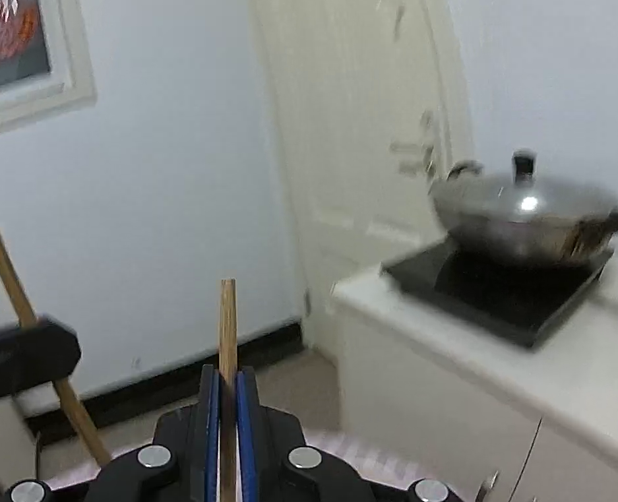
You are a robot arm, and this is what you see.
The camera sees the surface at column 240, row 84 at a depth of 158 centimeters.
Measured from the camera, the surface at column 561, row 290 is 47 centimeters away.
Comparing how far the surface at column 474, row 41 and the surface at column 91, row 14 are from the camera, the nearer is the surface at column 474, row 41.
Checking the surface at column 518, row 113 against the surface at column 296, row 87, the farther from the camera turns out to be the surface at column 296, row 87.
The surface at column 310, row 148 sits 148 centimeters from the camera.
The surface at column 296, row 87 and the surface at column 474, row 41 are 78 centimeters apart.
